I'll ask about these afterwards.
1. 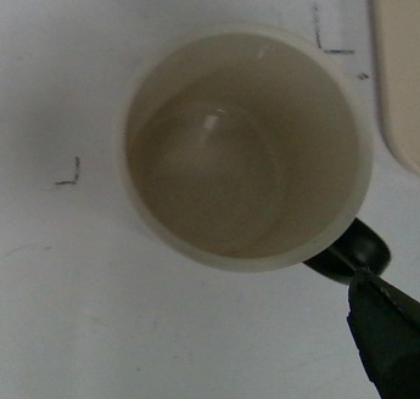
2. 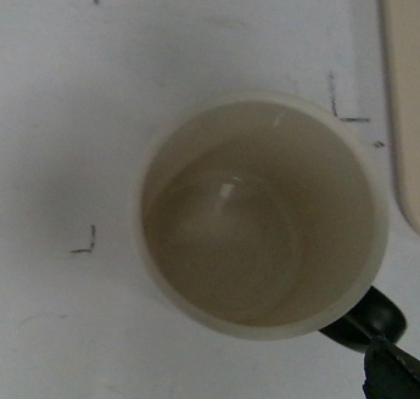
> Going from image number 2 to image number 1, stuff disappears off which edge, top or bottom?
Top.
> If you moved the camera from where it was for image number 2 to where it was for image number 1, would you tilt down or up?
Down.
